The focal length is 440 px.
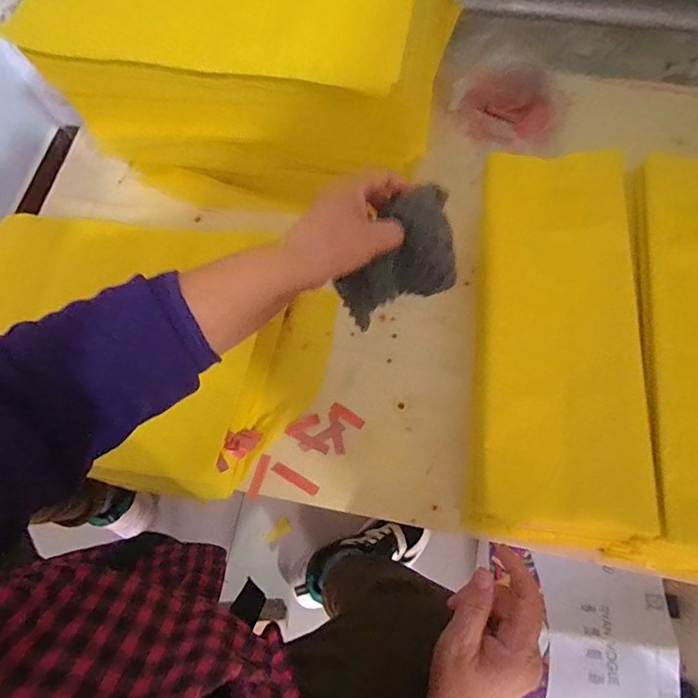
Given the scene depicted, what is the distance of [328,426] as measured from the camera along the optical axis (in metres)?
0.48

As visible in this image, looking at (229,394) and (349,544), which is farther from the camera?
(349,544)

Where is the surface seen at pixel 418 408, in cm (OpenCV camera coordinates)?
(7.5, 6.4, 47.8)

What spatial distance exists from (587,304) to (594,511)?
0.17 metres

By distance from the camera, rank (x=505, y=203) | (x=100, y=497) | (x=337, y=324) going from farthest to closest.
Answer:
(x=100, y=497) → (x=337, y=324) → (x=505, y=203)

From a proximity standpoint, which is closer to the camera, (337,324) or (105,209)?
(337,324)

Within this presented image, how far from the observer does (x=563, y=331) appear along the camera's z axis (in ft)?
1.27

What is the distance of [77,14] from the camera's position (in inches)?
15.43

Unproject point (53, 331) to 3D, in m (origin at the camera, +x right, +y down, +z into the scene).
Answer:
(-0.191, -0.011, 0.287)

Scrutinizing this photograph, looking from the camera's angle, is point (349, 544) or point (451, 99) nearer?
point (451, 99)

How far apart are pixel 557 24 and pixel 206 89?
1.709ft

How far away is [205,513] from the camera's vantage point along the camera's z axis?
85.1 centimetres

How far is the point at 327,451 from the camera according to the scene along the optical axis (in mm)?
470

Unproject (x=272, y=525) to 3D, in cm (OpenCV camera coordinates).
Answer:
(-14.5, 33.6, 84.5)

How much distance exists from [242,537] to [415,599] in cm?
48.5

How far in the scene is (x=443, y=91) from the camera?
55.5 centimetres

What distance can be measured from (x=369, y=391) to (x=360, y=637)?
243 millimetres

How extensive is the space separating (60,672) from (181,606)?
0.09 meters

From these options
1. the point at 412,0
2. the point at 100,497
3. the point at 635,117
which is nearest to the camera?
the point at 412,0

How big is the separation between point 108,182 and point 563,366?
0.66m

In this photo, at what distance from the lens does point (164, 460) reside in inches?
16.76

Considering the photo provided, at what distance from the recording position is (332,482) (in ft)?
1.51

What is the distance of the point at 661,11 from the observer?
1.917 feet
